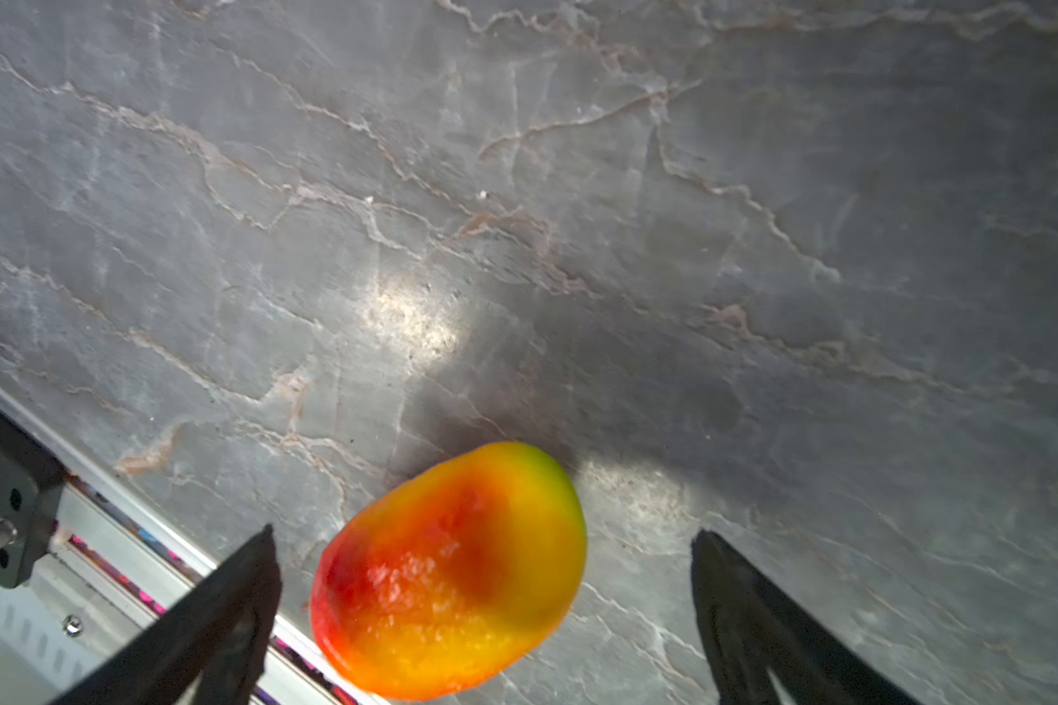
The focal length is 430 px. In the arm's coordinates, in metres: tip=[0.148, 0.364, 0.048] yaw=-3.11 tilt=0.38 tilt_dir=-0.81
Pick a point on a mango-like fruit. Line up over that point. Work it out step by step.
Mango-like fruit: pixel (450, 574)
Spot straight below the gripper: (477, 557)
Gap right in the image ≈ -0.005 m
Gap up in the image ≈ -0.002 m
Image right, in the arm's axes = (cos(yaw), sin(yaw)) = (cos(-3.11), sin(-3.11)) = (-1.000, -0.032)
Image up, in the arm's axes = (-sin(yaw), cos(yaw)) = (0.032, -1.000)
Move = gap right · image right + gap up · image up = -0.005 · (-1.000, -0.032) + (-0.002) · (0.032, -1.000) = (0.005, 0.002) m
New position = tip + move = (0.148, 0.364) + (0.005, 0.002) = (0.153, 0.366) m
Distance to move = √(0.005² + 0.002²) = 0.005 m
Lined up before the move (within 0.02 m)? 0.005 < 0.02, so yes
